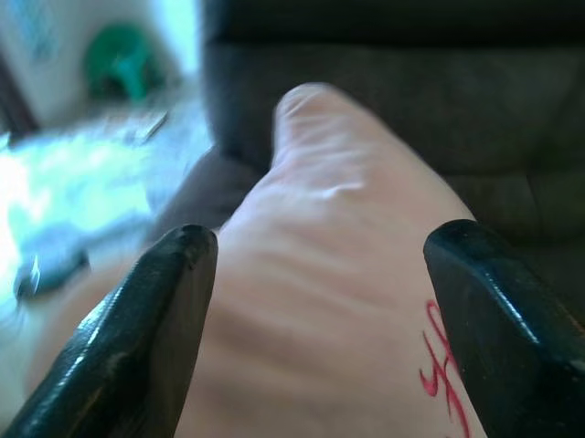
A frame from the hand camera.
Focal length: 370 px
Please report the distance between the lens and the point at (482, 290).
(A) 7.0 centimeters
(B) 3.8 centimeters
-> (A) 7.0 centimeters
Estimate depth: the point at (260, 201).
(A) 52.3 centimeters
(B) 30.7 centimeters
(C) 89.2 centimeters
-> (B) 30.7 centimeters
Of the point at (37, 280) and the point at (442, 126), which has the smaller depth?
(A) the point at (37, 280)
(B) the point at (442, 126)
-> (B) the point at (442, 126)
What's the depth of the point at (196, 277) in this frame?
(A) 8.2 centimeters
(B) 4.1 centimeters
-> (A) 8.2 centimeters
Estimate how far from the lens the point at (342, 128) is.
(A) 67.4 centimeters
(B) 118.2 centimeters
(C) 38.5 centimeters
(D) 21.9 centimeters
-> (C) 38.5 centimeters
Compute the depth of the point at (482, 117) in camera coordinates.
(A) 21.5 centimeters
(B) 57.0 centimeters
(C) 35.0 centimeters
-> (B) 57.0 centimeters
